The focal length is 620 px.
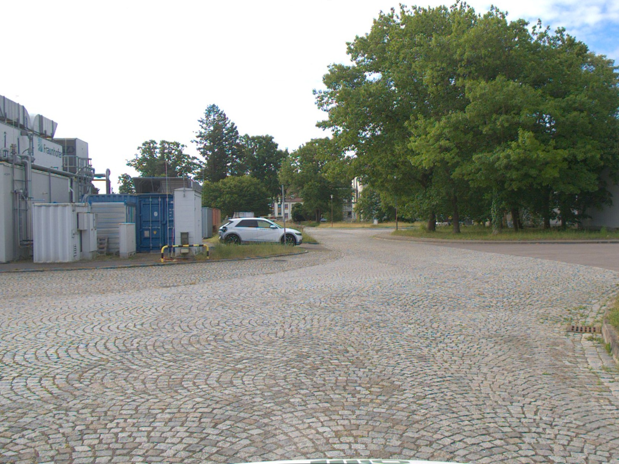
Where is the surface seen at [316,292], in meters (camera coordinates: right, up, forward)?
(0.15, -1.23, 13.35)

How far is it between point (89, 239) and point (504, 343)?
19.2m

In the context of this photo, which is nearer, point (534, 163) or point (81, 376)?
point (81, 376)

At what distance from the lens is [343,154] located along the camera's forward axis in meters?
52.1

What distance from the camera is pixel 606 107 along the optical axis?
37.4 meters

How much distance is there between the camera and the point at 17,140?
2527cm

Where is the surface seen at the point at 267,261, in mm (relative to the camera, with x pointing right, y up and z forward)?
(-1672, -1150, 25199)

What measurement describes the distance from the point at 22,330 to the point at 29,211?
57.0ft

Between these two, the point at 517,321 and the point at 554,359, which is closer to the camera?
the point at 554,359

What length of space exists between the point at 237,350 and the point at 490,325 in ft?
13.9

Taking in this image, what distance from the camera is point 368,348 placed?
7771mm

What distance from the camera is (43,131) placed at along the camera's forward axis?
94.2 ft

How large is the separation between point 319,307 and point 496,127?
2690 cm

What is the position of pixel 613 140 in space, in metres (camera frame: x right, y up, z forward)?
(20.26, 5.77, 41.03)

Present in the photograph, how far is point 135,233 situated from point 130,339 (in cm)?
1830

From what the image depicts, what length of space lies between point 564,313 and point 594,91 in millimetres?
37799

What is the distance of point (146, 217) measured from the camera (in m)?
28.9

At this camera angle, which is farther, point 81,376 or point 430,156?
point 430,156

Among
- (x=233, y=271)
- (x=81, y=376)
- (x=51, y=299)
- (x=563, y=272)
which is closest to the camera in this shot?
(x=81, y=376)

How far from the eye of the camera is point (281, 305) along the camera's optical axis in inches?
457

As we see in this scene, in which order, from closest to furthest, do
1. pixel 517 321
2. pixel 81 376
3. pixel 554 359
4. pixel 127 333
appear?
pixel 81 376 → pixel 554 359 → pixel 127 333 → pixel 517 321

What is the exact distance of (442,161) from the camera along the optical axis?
42.6 m

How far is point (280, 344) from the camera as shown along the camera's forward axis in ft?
26.1
